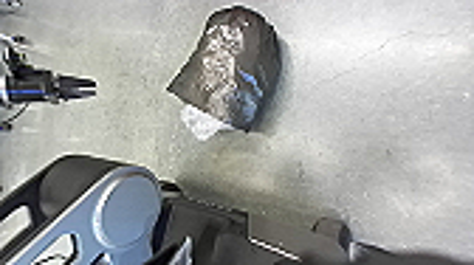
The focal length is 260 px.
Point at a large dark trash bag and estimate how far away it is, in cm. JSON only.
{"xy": [224, 83], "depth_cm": 66.5}
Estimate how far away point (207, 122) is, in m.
0.738
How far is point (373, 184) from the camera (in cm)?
62.3
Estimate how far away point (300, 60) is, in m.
0.740
